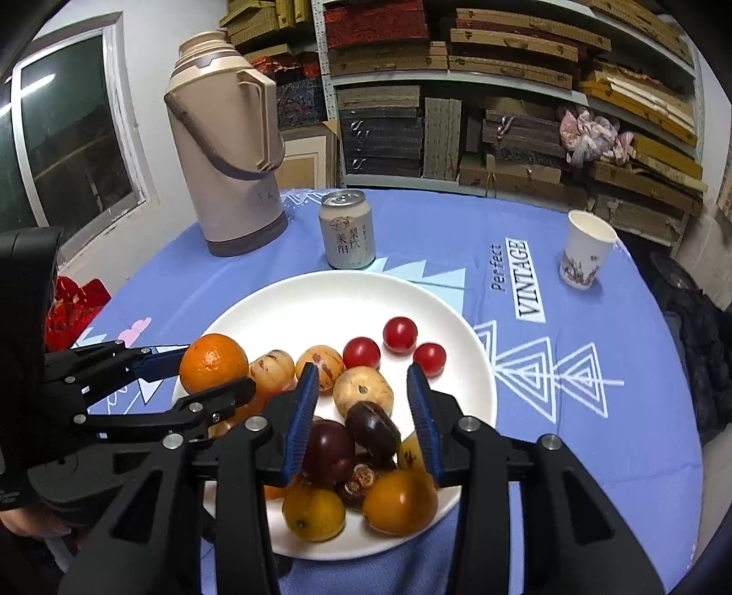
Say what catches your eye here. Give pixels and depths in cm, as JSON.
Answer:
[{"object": "orange-yellow fruit", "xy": [400, 502], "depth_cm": 10.8}, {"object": "can", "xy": [347, 235], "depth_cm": 32.0}, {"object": "orange mandarin", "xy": [213, 361], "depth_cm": 14.8}, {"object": "white plate", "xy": [320, 306], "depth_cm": 28.6}]

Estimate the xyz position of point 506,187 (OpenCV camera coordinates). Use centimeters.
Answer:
(63.0, -49.2, 103.2)

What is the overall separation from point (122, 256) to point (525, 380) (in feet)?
4.888

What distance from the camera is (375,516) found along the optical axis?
10.8 cm

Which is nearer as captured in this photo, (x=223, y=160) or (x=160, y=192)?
(x=223, y=160)

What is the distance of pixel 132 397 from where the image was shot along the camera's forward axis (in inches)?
8.91

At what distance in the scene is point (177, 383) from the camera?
0.195 m

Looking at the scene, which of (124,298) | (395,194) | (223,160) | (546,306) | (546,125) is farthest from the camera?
(546,125)

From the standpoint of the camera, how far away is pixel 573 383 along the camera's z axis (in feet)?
0.643

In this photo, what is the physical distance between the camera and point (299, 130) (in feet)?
3.781

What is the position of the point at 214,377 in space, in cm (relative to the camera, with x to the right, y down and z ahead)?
(-8.7, 4.5, 14.5)

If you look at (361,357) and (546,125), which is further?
(546,125)

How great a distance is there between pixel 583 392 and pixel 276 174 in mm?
1463

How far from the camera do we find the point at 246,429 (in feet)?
0.238

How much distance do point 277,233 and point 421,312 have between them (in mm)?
304

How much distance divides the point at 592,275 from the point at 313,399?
1.168 ft

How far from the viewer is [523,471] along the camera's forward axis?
6.2 centimetres

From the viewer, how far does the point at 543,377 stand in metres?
0.209
